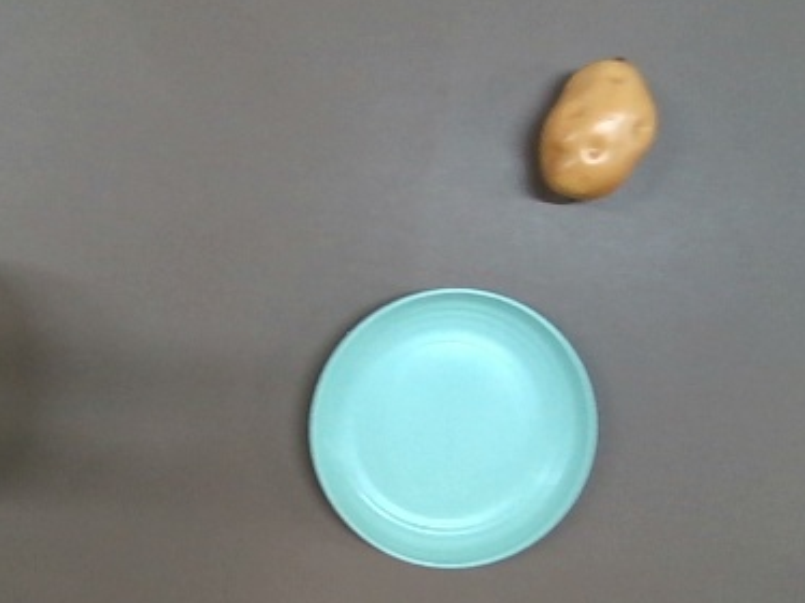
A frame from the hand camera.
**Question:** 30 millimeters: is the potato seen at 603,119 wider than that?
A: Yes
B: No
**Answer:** A: Yes

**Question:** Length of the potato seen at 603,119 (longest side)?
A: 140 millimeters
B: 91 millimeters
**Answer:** B: 91 millimeters

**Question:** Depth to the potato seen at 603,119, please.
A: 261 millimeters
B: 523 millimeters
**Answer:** B: 523 millimeters

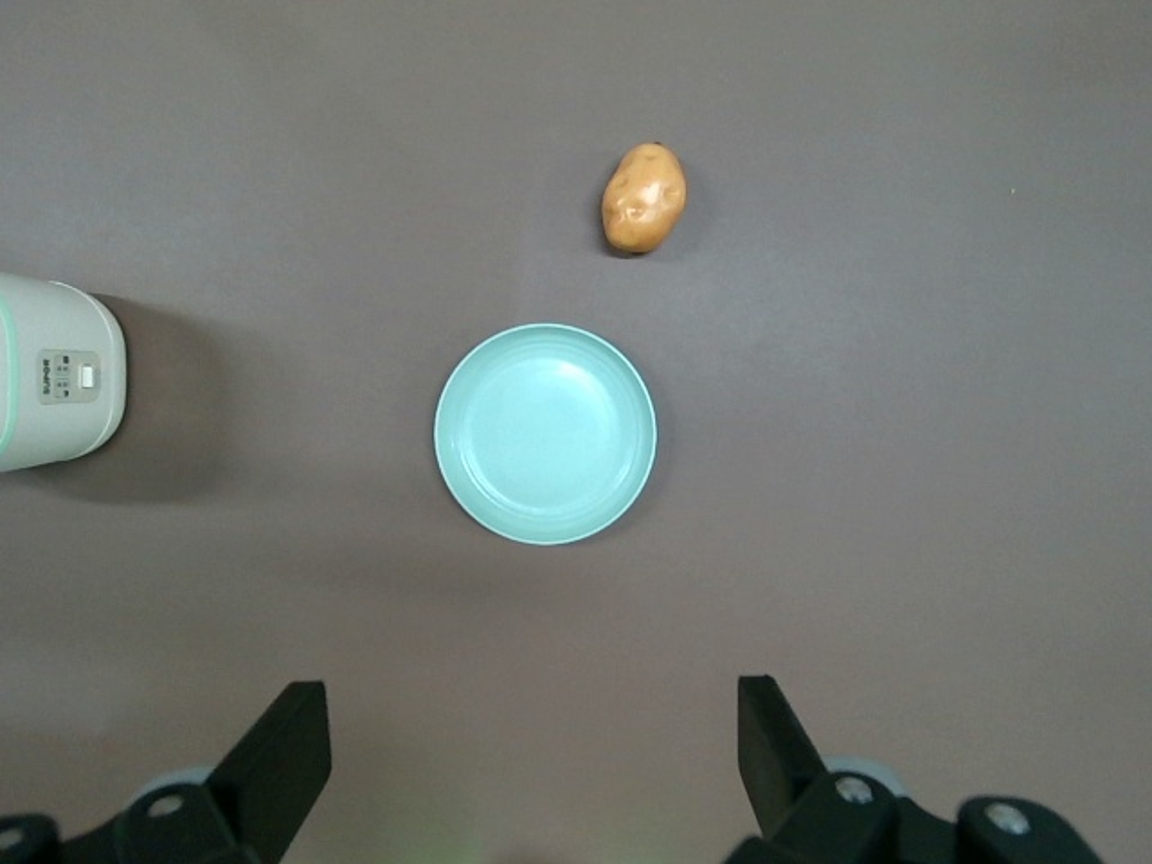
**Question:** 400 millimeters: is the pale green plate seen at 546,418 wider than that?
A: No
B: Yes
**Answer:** A: No

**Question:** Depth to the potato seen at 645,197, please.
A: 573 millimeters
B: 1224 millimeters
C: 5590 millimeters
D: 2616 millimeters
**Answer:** A: 573 millimeters

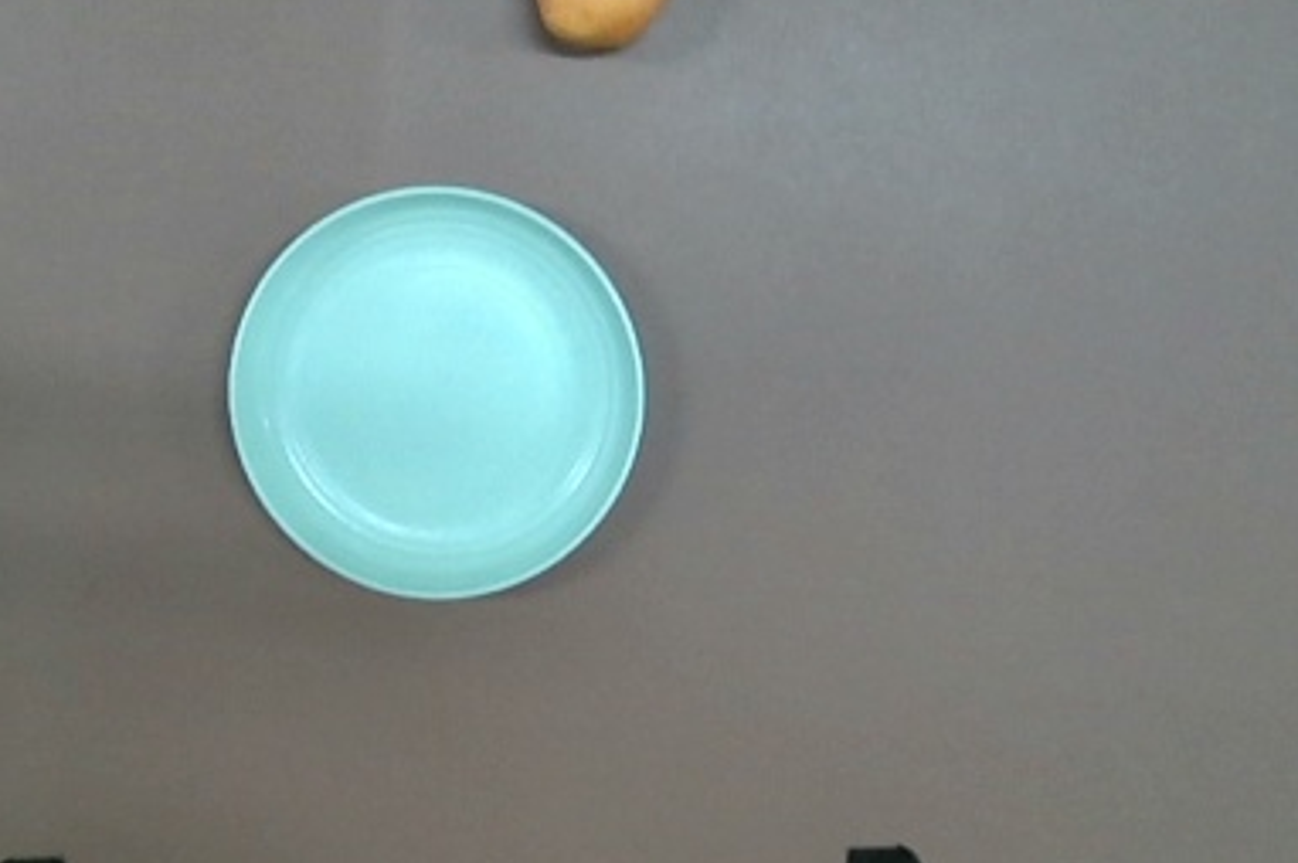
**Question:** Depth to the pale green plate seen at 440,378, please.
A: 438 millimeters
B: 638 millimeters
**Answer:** B: 638 millimeters

